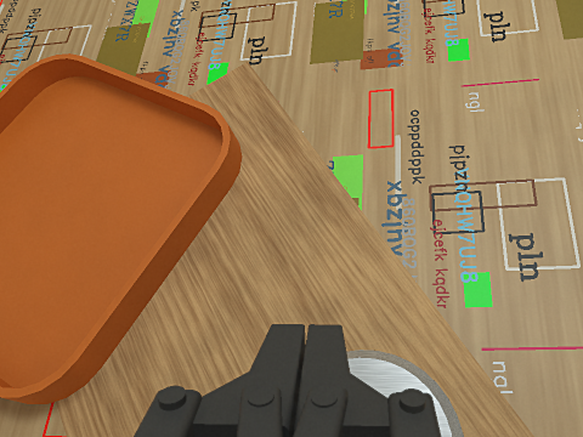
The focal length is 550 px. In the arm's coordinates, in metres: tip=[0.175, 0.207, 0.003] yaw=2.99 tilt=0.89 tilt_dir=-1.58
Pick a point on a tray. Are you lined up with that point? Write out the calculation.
Tray: at (80, 216)
Going straight down, the gripper lands at: (363, 420)
Offset right in the picture ≈ -0.223 m
Offset up in the picture ≈ 0.155 m
Picture right, in the arm's axes = (cos(yaw), sin(yaw)) = (cos(2.99), sin(2.99)) = (-0.989, 0.151)
Picture up, in the arm's axes = (-sin(yaw), cos(yaw)) = (-0.151, -0.989)
Move = offset right × picture right + offset up × picture up = -0.223 × (-0.989, 0.151) + 0.155 × (-0.151, -0.989) = (0.197, -0.187) m
Target = tip + move = (0.175, 0.207) + (0.197, -0.187) = (0.372, 0.020) m
Length of the move = √(0.197² + (-0.187)²) = 0.272 m
Lined up (within 0.02 m)? 0.272 ≥ 0.02, so no
